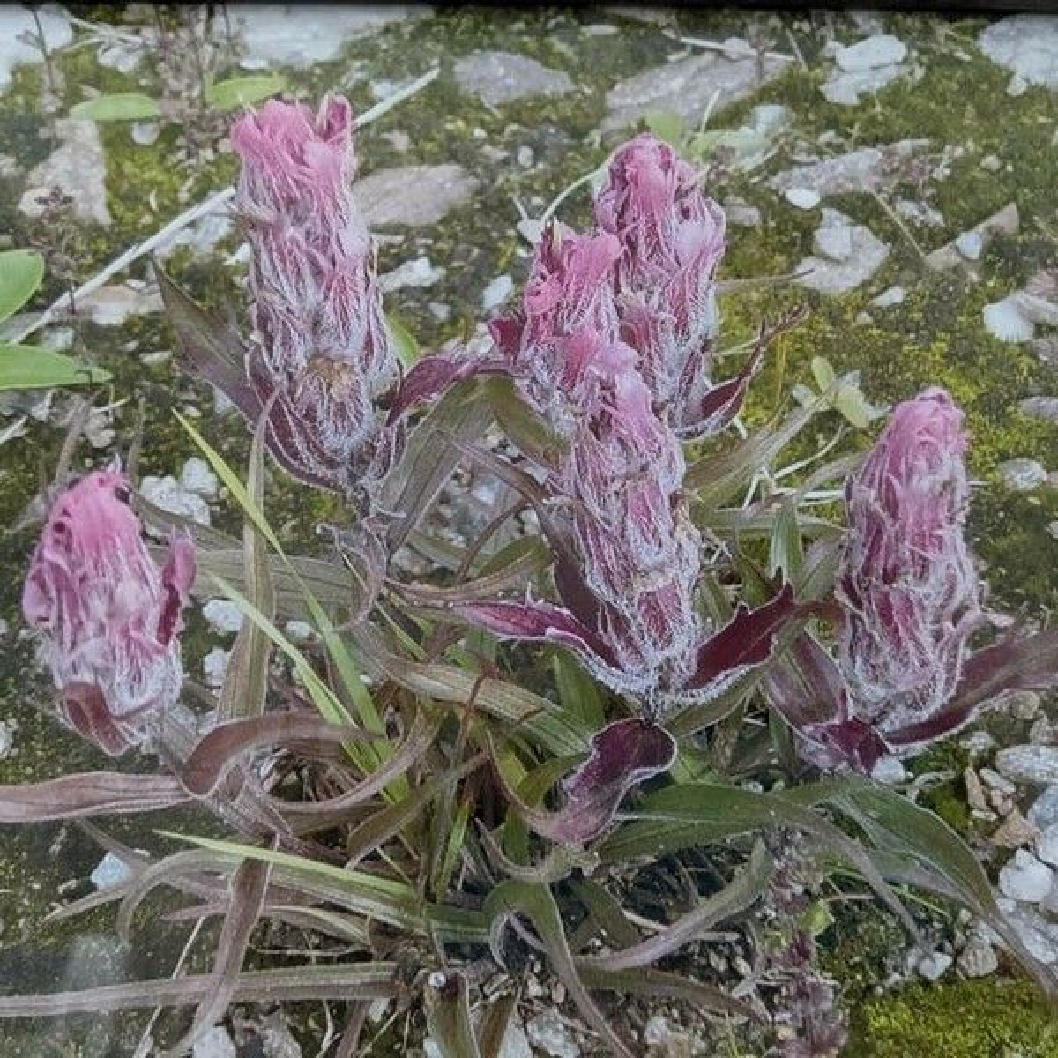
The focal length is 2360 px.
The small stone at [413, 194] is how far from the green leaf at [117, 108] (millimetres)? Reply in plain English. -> From the green leaf at [117, 108] to the small stone at [413, 194] it is 52 mm.
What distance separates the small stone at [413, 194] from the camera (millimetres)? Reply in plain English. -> The small stone at [413, 194] sits 404 mm from the camera.
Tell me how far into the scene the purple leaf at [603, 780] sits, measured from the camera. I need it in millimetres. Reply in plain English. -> The camera's distance to the purple leaf at [603, 780] comes out to 265 mm.
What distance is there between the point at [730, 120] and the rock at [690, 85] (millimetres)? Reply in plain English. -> The real-world distance between the point at [730, 120] and the rock at [690, 85] is approximately 13 mm.
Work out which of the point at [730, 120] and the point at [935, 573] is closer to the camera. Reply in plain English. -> Measured from the camera, the closer of the point at [730, 120] and the point at [935, 573] is the point at [935, 573].
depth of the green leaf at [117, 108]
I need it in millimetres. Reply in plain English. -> The estimated depth of the green leaf at [117, 108] from the camera is 395 mm.
